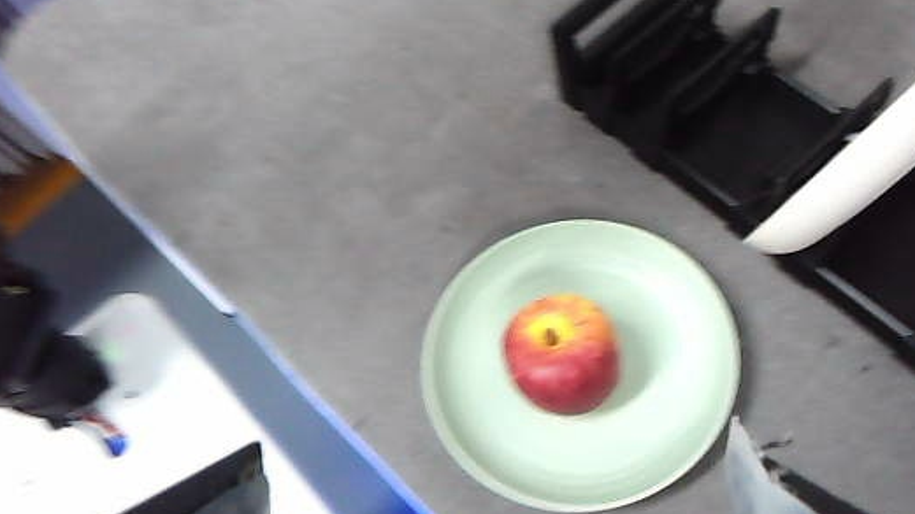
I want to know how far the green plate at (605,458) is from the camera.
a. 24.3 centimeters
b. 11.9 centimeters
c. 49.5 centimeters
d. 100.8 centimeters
c
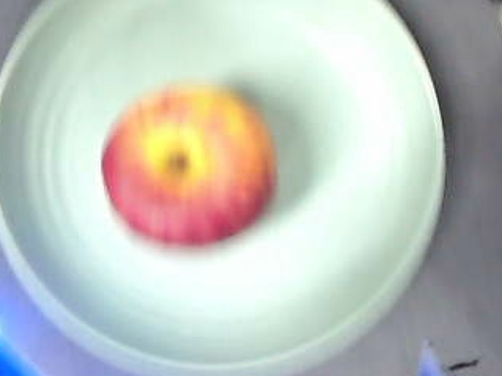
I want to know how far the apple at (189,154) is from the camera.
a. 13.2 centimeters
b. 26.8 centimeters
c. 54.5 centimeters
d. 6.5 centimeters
b
